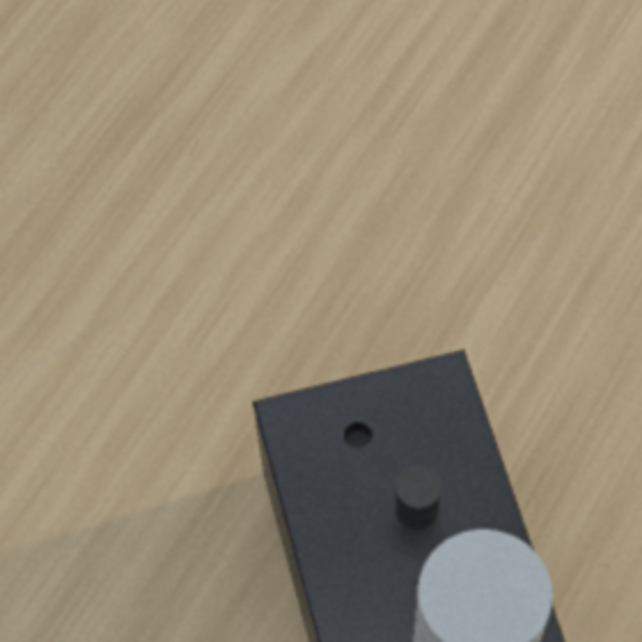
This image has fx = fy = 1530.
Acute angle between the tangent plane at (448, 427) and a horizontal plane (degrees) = 0
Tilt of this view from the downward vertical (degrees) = 30
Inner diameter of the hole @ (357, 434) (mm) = 5
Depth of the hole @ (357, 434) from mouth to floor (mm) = 4
